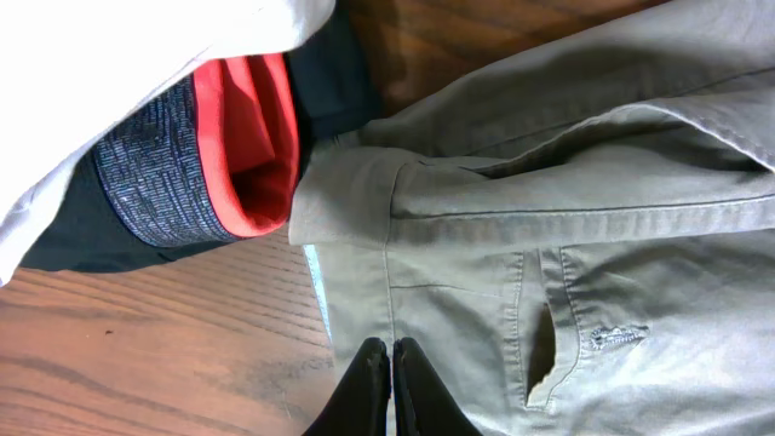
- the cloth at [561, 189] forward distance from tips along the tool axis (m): 0.12
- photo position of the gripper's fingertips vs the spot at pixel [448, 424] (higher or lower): higher
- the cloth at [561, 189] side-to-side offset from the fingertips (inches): 3 to the right
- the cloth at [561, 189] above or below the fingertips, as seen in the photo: above
